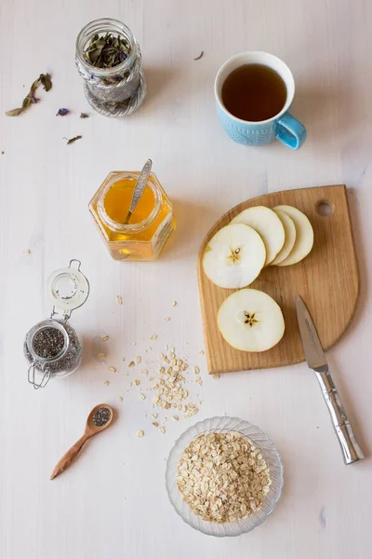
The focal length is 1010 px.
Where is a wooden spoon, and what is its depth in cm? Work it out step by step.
Pixel: (82, 440)
Endpoints: (51, 479), (109, 405)
Apparent span = √((109 - 51)² + (479 - 405)²) = 94 px
True span ≈ 10.5 cm
Distance from the camera = focal length × true span / apparent span = 1010 × 10.5 / 94 = 112.8 cm
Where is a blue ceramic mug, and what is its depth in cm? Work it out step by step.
Pixel: (269, 126)
Endpoints: (235, 55), (291, 148)
Apparent span = √((291 - 235)² + (148 - 55)²) = 109 px
True span ≈ 12.1 cm
Distance from the camera = focal length × true span / apparent span = 1010 × 12.1 / 109 = 112.1 cm
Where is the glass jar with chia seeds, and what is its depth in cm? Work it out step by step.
Pixel: (57, 329)
Endpoints: (42, 387), (76, 260)
Apparent span = √((76 - 42)² + (387 - 260)²) = 131 px
True span ≈ 14.5 cm
Distance from the camera = focal length × true span / apparent span = 1010 × 14.5 / 131 = 111.8 cm
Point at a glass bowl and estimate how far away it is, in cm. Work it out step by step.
Pixel: (258, 443)
Endpoints: (215, 535), (235, 417)
Apparent span = √((235 - 215)² + (535 - 417)²) = 120 px
True span ≈ 13.3 cm
Distance from the camera = focal length × true span / apparent span = 1010 × 13.3 / 120 = 111.9 cm
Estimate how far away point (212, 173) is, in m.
1.175
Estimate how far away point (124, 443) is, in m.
1.140
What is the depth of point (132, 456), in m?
1.138
